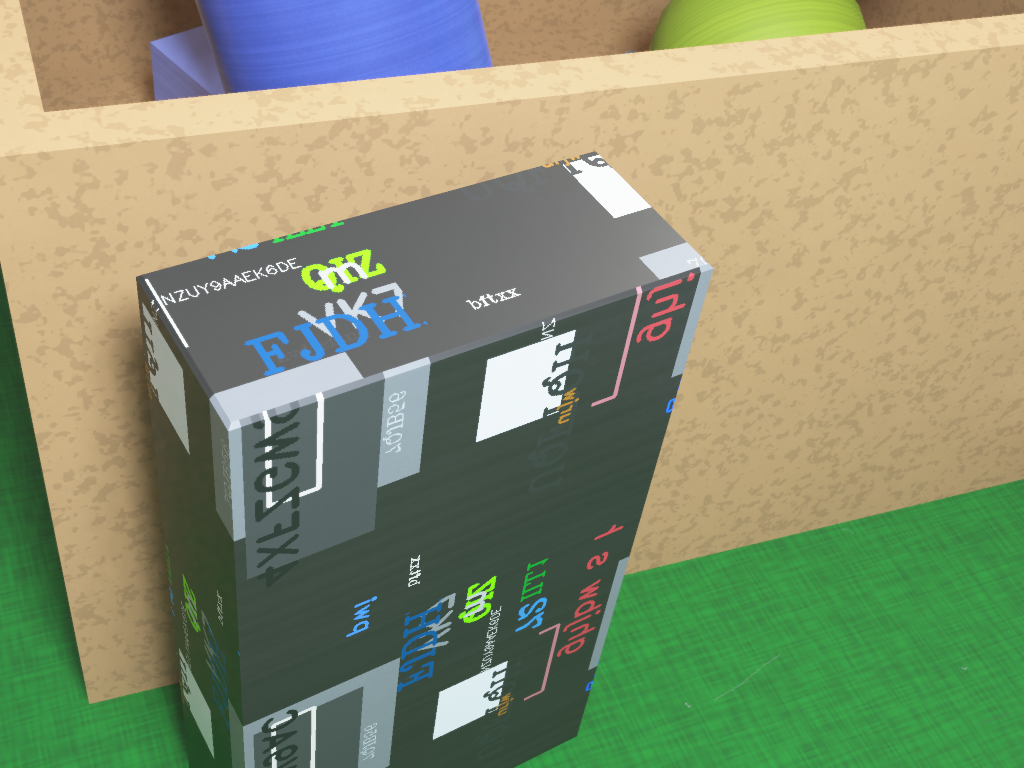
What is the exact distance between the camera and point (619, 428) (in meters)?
0.256

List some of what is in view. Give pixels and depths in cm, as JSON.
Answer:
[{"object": "box", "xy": [413, 467], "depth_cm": 22.8}]

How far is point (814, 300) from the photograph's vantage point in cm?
32.9

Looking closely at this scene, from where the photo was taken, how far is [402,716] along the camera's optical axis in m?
0.288

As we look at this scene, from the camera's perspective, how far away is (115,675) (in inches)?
13.24

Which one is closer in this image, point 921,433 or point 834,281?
point 834,281

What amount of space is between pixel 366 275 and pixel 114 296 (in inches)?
2.28

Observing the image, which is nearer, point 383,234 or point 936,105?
point 383,234

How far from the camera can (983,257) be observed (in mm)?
342

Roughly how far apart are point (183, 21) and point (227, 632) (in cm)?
36.0

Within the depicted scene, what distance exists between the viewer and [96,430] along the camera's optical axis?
274 millimetres

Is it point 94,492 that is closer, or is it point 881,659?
point 94,492

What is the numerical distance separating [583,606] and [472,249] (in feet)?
0.338

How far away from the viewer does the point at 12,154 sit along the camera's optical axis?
0.732ft

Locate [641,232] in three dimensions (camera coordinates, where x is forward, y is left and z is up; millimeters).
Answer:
(240, -23, 27)

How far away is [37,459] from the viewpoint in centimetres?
39.5

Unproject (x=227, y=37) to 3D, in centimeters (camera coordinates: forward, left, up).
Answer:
(39.8, 8.5, 10.3)

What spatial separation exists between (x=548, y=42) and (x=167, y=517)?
38.5 cm
